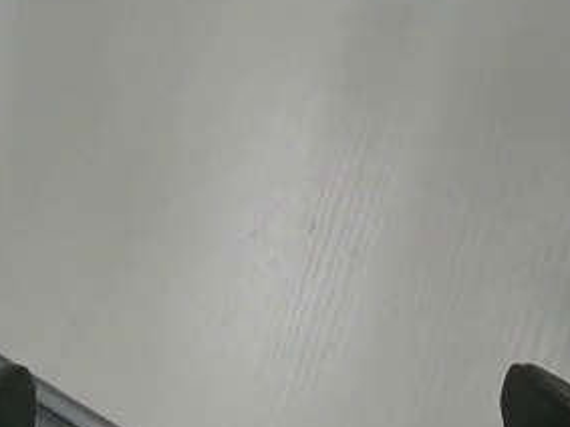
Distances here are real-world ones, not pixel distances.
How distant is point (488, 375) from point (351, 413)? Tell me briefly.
The distance of point (351, 413) from point (488, 375) is about 6.5 cm.
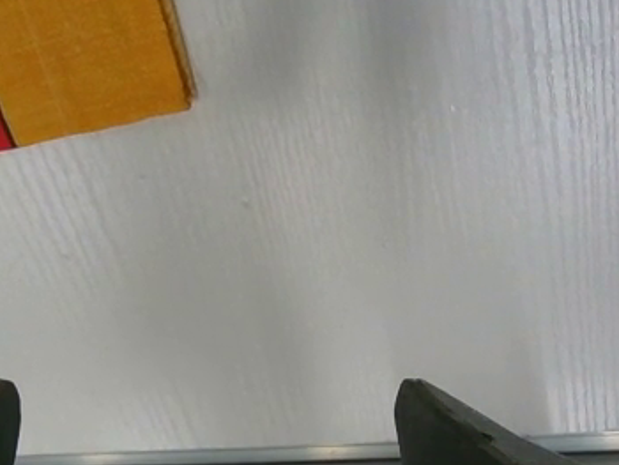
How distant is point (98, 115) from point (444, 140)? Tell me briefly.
The distance of point (444, 140) from point (98, 115) is about 11.4 cm.
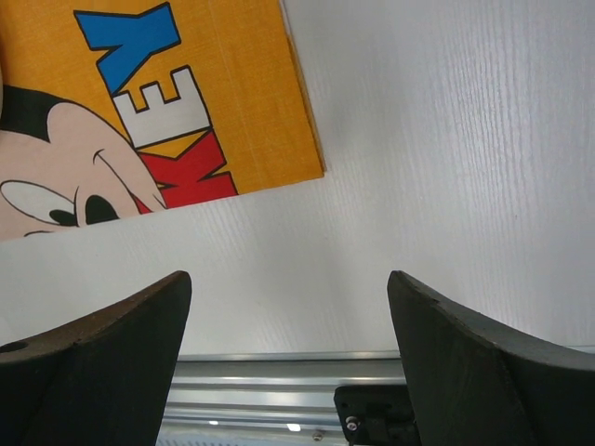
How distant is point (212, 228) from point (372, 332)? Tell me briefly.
The distance of point (372, 332) from point (212, 228) is about 15.9 cm.
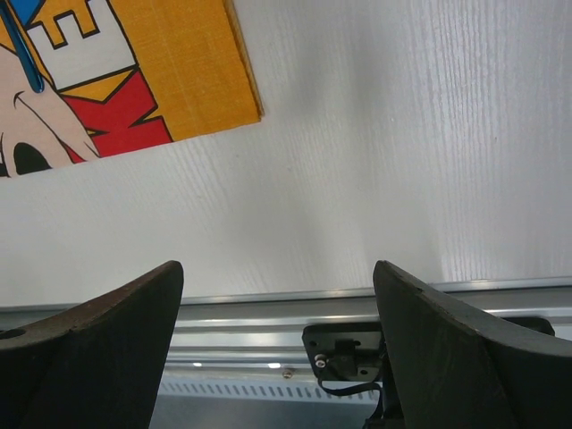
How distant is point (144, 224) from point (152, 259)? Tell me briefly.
The distance of point (152, 259) from point (144, 224) is about 3.8 cm.
